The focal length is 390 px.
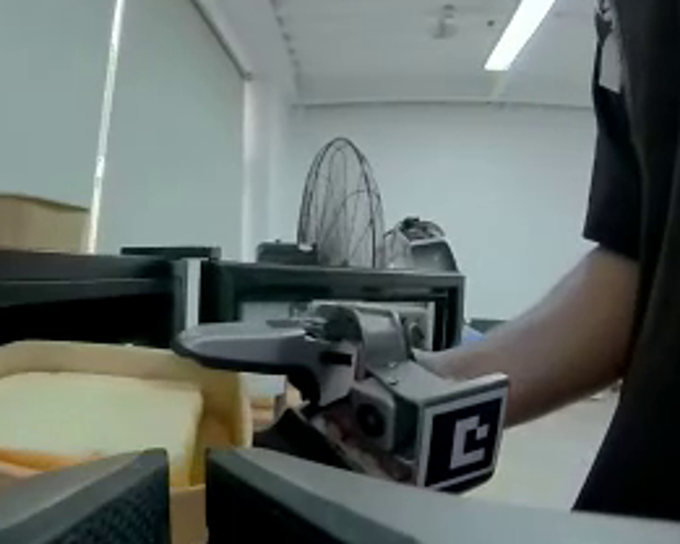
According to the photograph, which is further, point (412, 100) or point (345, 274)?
point (412, 100)

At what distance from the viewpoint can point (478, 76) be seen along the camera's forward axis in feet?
12.084

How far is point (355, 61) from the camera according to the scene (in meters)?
3.376

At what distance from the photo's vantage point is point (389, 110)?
3.809 m

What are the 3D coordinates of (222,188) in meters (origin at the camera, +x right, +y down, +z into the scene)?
(-0.741, -0.552, 2.450)

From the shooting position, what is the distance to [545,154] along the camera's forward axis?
12.619 ft

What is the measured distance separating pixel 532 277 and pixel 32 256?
13.714 feet

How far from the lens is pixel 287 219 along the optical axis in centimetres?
353.8

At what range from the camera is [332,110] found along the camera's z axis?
12.492 ft

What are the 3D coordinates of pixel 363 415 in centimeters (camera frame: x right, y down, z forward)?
(1.6, 7.9, 22.1)

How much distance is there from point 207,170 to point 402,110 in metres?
2.354

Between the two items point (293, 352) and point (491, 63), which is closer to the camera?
point (293, 352)

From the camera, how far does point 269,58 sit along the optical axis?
2784mm

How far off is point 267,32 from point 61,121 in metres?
2.095

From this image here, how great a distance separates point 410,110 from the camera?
3.812m

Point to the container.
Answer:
(32,482)

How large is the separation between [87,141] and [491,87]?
367.9 centimetres

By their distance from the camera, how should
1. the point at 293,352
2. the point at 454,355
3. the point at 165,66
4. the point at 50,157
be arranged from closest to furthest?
1. the point at 293,352
2. the point at 454,355
3. the point at 50,157
4. the point at 165,66
